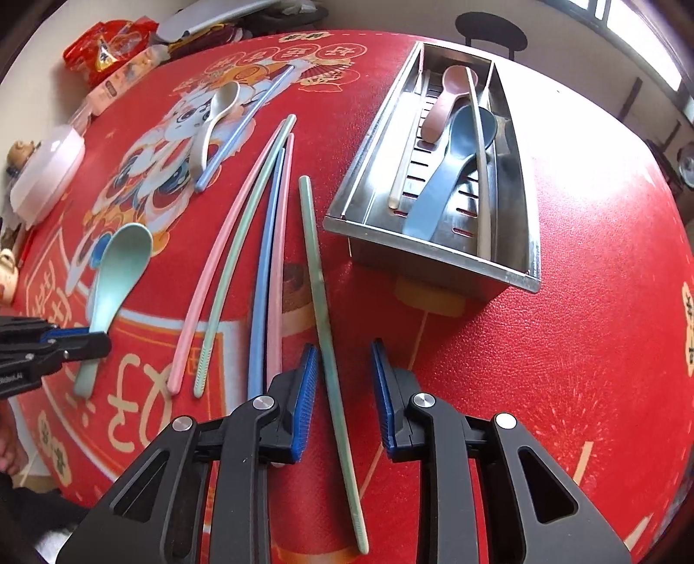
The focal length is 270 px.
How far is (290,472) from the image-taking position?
0.109 m

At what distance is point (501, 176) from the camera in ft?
0.497

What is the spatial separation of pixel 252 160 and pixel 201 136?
6.0 cm

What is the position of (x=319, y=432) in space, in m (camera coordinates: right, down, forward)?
(-0.011, 0.070, 0.116)

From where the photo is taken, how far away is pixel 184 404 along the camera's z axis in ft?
0.411

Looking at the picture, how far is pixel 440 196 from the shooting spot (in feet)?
0.447

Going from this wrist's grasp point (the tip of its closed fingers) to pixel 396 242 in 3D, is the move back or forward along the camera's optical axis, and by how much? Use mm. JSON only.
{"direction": "back", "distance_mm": 27}

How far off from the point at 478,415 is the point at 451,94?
244 millimetres

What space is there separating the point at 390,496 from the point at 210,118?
12.89 inches

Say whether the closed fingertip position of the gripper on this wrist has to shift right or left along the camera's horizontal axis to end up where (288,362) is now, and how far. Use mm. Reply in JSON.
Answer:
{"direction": "left", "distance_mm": 28}

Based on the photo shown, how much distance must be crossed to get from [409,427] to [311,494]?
3.07 inches

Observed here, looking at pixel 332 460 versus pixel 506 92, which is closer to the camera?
pixel 332 460

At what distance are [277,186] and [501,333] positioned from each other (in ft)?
0.540

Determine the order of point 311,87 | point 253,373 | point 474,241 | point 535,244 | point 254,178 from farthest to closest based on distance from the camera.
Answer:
point 311,87 > point 254,178 > point 474,241 > point 253,373 > point 535,244

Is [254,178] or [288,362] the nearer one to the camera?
[288,362]

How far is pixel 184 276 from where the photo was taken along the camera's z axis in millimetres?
155

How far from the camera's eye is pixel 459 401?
11.5cm

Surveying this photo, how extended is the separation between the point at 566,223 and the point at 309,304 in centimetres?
19.4

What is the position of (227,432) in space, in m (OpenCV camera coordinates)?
(-0.032, 0.041, 0.063)

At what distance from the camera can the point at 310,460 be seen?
111 mm

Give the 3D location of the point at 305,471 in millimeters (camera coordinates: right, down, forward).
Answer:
(-18, 90, 109)

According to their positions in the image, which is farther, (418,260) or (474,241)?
(474,241)

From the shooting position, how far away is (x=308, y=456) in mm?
112

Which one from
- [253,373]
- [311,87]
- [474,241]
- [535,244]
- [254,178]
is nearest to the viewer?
[535,244]

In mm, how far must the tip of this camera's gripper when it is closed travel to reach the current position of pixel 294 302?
41

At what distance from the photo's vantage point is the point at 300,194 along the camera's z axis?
0.535 feet

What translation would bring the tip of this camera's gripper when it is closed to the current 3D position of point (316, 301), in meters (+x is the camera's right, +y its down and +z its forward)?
(-0.014, -0.030, 0.007)
